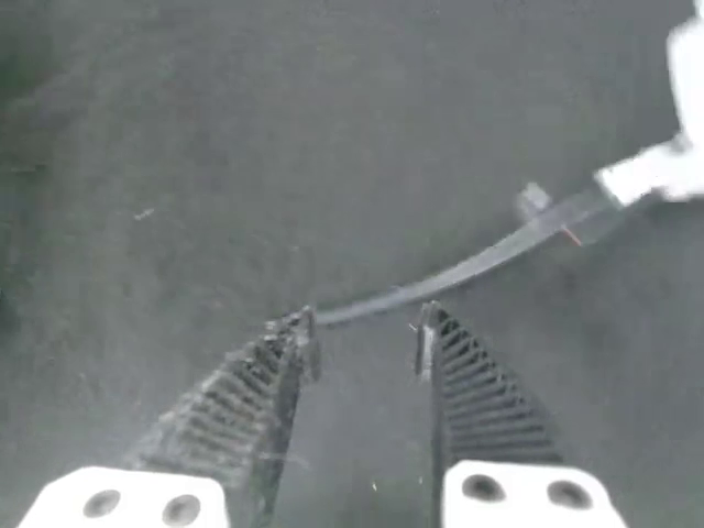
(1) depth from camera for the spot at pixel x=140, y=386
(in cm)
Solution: 17.9 centimetres.
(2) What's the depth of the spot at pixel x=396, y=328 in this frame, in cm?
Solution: 18.4 centimetres.
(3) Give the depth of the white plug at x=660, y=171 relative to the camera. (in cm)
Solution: 18.2 centimetres.
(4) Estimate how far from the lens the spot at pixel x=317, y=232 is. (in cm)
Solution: 17.6 centimetres.
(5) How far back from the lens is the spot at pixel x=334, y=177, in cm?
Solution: 17.4 centimetres.
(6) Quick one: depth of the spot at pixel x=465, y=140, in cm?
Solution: 17.6 centimetres.
